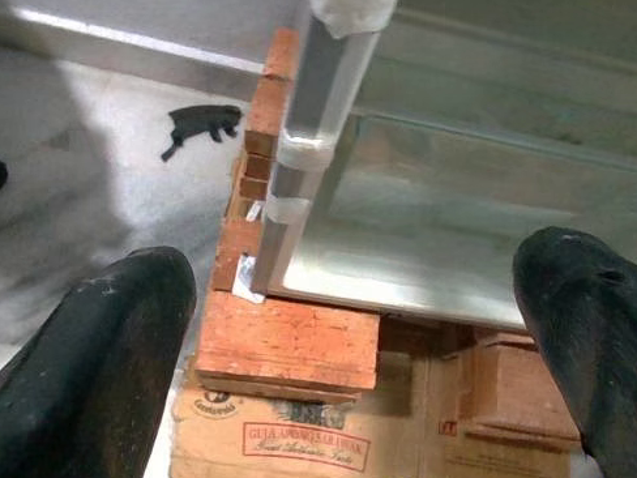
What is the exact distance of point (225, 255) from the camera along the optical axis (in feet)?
2.011

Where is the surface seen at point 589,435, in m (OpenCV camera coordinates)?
(0.041, 0.030, 0.080)

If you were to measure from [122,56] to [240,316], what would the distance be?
0.522m

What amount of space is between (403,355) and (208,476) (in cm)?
31.6

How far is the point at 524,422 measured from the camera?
0.608 m

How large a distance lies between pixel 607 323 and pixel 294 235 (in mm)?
368

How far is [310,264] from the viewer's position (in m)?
0.569

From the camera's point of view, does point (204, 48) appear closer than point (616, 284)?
No

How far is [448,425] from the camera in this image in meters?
0.746

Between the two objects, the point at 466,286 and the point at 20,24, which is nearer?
the point at 466,286

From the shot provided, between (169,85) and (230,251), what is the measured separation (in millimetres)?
423

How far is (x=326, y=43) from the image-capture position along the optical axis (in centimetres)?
23.1

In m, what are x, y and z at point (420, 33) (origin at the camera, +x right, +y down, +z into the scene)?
(0.094, -0.189, 0.486)

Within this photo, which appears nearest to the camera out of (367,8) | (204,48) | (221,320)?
(367,8)

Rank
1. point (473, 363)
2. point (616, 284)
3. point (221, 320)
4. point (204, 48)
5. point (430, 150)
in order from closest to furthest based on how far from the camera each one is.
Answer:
point (616, 284) < point (430, 150) < point (221, 320) < point (473, 363) < point (204, 48)

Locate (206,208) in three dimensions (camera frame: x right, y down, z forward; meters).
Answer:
(-0.174, -0.047, 0.832)

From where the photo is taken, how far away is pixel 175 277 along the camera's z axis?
0.305 ft

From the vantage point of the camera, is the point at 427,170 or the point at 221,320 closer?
the point at 427,170

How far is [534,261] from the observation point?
3.79 inches

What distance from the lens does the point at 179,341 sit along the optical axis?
97mm

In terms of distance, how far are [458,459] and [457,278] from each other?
0.307 meters

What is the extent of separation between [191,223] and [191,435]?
1.005ft

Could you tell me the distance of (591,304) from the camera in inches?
3.00
